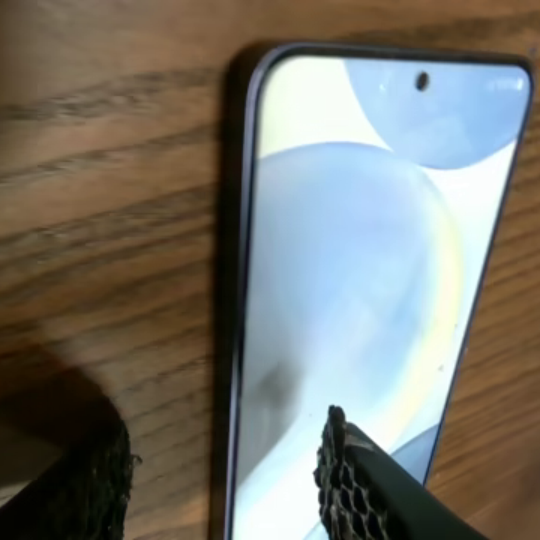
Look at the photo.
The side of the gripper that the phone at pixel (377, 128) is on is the right.
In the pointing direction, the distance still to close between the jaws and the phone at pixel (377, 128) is 1 cm.
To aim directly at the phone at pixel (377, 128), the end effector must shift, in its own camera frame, up.
